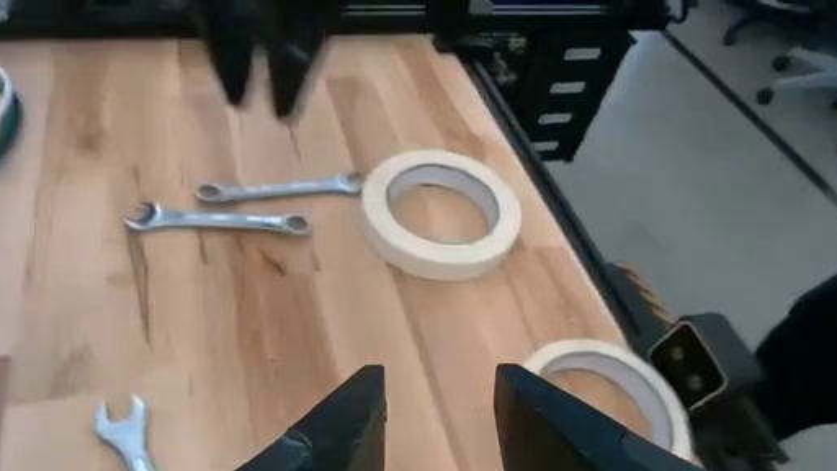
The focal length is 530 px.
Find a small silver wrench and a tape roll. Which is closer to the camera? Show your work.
Small silver wrench: at (123, 434), depth ≈ 26.5 cm
Tape roll: at (432, 260), depth ≈ 34.1 cm
Depths: 26.5 < 34.1
Answer: small silver wrench
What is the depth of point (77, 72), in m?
0.43
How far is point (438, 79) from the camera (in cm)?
49.9
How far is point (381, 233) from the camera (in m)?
0.35
